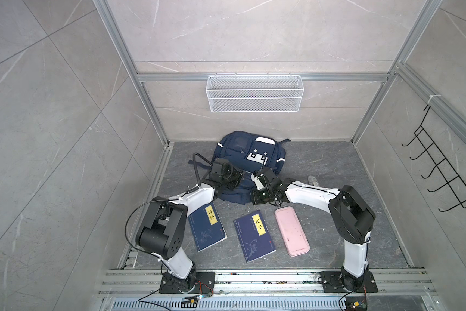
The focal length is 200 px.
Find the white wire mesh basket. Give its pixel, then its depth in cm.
(264, 96), 90.1 cm
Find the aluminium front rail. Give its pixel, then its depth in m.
(213, 288), 0.738 m
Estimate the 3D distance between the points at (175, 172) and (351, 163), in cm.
98.9
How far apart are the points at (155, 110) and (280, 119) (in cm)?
70.6
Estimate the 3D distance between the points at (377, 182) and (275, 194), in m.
0.729
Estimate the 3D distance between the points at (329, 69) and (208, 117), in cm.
67.3
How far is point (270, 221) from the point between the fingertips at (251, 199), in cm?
13.2
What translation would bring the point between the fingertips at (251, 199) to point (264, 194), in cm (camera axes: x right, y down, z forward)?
5.3, -4.4, -12.4
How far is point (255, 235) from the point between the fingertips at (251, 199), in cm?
15.7
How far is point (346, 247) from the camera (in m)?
0.593
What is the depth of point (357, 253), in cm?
57.3
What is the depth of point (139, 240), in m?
0.475
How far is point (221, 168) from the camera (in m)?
0.737
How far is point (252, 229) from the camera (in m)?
0.871
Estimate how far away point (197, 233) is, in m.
0.862
